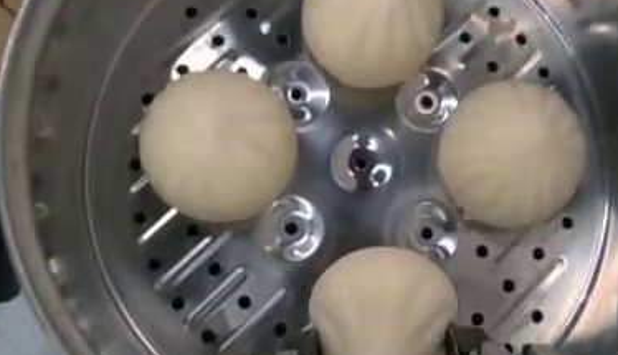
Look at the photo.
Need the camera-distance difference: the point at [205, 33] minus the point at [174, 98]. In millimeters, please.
About 52 mm
